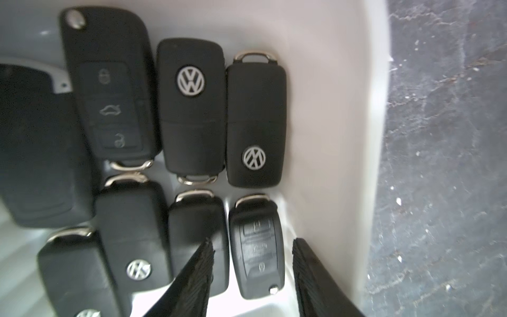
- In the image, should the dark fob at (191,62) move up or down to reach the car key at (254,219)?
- Down.
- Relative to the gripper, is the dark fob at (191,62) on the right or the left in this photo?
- Left.
